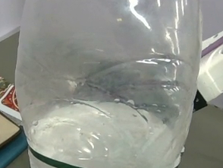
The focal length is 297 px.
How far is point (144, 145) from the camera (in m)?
0.078
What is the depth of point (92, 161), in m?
0.077
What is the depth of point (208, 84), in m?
0.365
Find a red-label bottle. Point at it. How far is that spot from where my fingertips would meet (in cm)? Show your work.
Where the fingertips would meet: at (99, 162), depth ≈ 14.9 cm
Red-label bottle: at (102, 130), depth ≈ 7.9 cm
Ahead = object depth - fingertip depth = 7.9 - 14.9 = -7.0 cm
Right of the fingertips ≈ 0.0 cm
Down from the fingertips ≈ -1.7 cm
Distance = sqrt(ahead^2 + right^2 + down^2) = sqrt((-7.0)^2 + 0.0^2 + (-1.7)^2) = 7.2 cm
